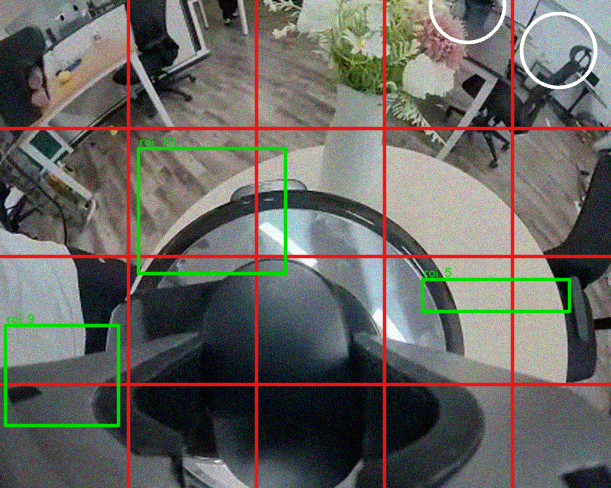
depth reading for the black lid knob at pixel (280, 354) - 9.3 cm.
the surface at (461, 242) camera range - 41.1 cm.
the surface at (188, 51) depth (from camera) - 180.1 cm.
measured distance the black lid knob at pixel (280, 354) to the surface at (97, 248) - 173.4 cm.
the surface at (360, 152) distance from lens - 29.2 cm.
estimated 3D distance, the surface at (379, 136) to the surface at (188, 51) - 300.4 cm.
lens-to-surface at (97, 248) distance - 111.4 cm.
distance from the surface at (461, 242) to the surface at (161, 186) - 164.3 cm.
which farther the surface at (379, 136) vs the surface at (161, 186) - The surface at (161, 186).
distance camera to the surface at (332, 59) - 18.9 cm.
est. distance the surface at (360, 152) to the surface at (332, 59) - 13.1 cm.
